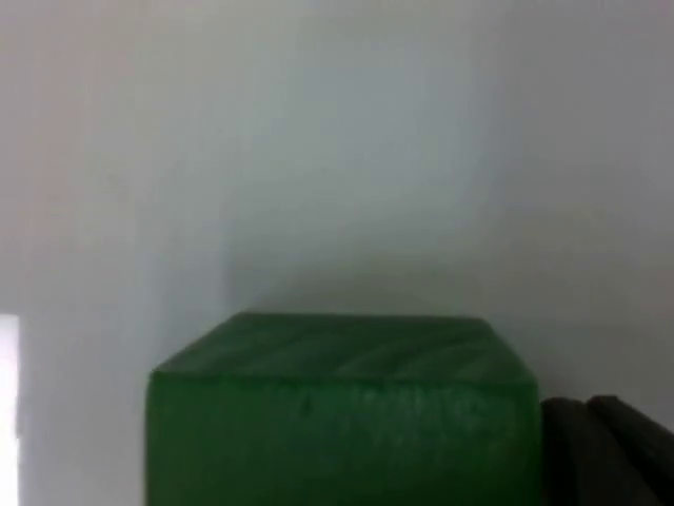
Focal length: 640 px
[request] In the actual world, pixel (71,150) is how far from pixel (313,42) (m)?
[reply] About 0.057 metres.
[request] Please determine whether pixel (71,150) is closer to the camera than pixel (531,435). Write 1 for yes and 0 for no.
[reply] 0
[request] How far apart are pixel (388,127) and pixel (531,435) in real space, point to point (m)?
[reply] About 0.070 metres.
[request] Check whether the distance from the camera to pixel (578,143) exceeds 0.06 metres. Write 1 for yes and 0 for no.
[reply] 1
[request] the depth at pixel (388,127) (m)?
[reply] About 0.132 metres.
[request] Depth reading at pixel (313,42) (m)?
[reply] About 0.133 metres.
[request] How far into the scene is pixel (657,38), counting from the camera (m)?
[reply] About 0.125 metres.
[request] Work out how far pixel (226,188) is from the camera's viewpoint. Report lengths in m.
[reply] About 0.136 metres.
